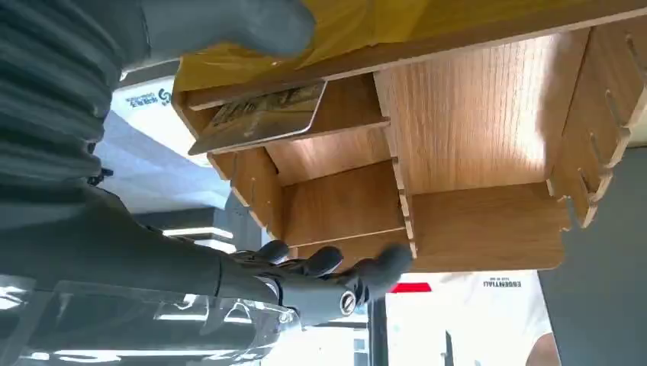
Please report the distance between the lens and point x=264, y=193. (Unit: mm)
242mm
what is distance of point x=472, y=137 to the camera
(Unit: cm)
21.4cm
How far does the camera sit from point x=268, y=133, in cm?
12.4cm
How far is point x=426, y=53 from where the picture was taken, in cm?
12.9cm
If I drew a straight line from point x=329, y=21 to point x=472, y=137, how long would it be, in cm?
12.3cm
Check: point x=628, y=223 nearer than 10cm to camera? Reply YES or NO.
NO
